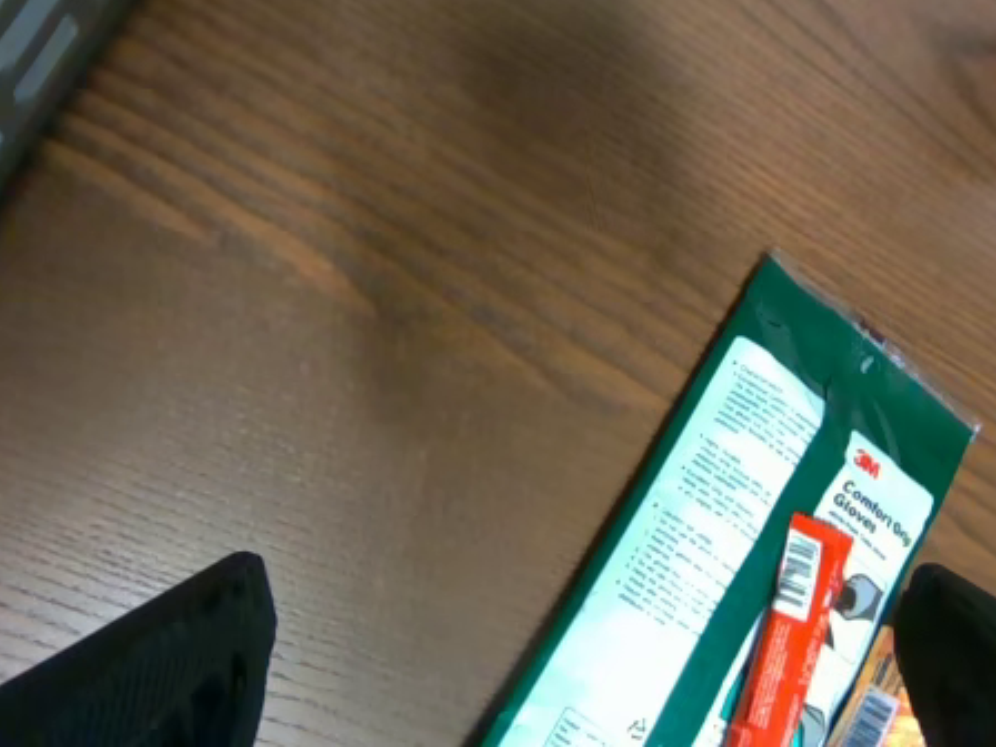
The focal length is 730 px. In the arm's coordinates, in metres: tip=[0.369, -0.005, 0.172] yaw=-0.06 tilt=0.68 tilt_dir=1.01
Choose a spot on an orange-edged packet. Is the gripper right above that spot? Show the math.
Orange-edged packet: pixel (819, 545)
Where the gripper would land: (407, 496)
Offset right in the picture ≈ 0.167 m
Offset up in the picture ≈ -0.022 m
Picture right, in the arm's axes = (cos(yaw), sin(yaw)) = (cos(-0.06), sin(-0.06)) = (0.998, -0.060)
Picture up, in the arm's axes = (-sin(yaw), cos(yaw)) = (0.060, 0.998)
Move = offset right × picture right + offset up × picture up = 0.167 × (0.998, -0.060) + (-0.022) × (0.060, 0.998) = (0.165, -0.032) m
New position = tip + move = (0.369, -0.005) + (0.165, -0.032) = (0.534, -0.037) m
Length of the move = √(0.165² + (-0.032)²) = 0.168 m
Lined up (within 0.02 m)? 0.168 ≥ 0.02, so no
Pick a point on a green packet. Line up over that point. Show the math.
Green packet: pixel (810, 427)
Where the gripper would land: (407, 496)
Offset right in the picture ≈ 0.166 m
Offset up in the picture ≈ 0.027 m
Picture right, in the arm's axes = (cos(yaw), sin(yaw)) = (cos(-0.06), sin(-0.06)) = (0.998, -0.060)
Picture up, in the arm's axes = (-sin(yaw), cos(yaw)) = (0.060, 0.998)
Move = offset right × picture right + offset up × picture up = 0.166 × (0.998, -0.060) + 0.027 × (0.060, 0.998) = (0.167, 0.017) m
New position = tip + move = (0.369, -0.005) + (0.167, 0.017) = (0.536, 0.012) m
Length of the move = √(0.167² + 0.017²) = 0.168 m
Already lined up (within 0.02 m)? 0.168 ≥ 0.02, so no
